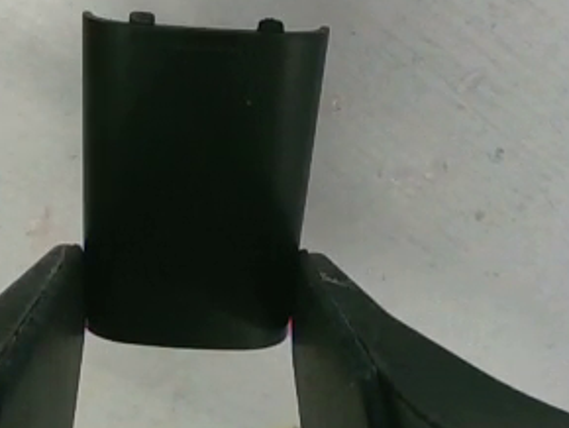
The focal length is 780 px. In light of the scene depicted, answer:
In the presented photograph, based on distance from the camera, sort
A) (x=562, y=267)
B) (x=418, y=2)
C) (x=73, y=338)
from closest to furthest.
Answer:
(x=73, y=338)
(x=418, y=2)
(x=562, y=267)

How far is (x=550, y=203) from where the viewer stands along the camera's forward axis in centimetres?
20.4

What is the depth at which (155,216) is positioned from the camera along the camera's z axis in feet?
0.46

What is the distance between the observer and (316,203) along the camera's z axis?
0.644 feet

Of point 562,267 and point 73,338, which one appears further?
point 562,267

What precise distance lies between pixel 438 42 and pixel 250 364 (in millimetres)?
103

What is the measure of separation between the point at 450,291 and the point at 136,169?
4.36 inches

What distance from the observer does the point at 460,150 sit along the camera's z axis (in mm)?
193

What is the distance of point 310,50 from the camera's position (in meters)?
0.13

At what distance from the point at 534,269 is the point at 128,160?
12.6cm

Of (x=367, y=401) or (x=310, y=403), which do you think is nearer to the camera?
(x=367, y=401)

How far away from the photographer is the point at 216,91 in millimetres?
131

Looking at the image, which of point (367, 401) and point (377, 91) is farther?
point (377, 91)

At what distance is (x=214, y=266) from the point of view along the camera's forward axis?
145mm

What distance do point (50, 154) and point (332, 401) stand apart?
105mm

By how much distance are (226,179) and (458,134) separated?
75 mm

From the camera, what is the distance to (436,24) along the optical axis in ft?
0.57

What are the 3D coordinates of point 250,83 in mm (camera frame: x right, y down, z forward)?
(-6, -22, 131)

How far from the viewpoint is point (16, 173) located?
0.600 ft

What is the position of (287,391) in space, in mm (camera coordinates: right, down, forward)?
(0, 51, 230)

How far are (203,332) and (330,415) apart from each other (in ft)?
0.16

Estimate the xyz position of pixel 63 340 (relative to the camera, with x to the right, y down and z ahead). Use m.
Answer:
(-0.035, 0.020, 0.121)

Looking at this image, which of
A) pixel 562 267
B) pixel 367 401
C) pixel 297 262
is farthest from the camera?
pixel 562 267
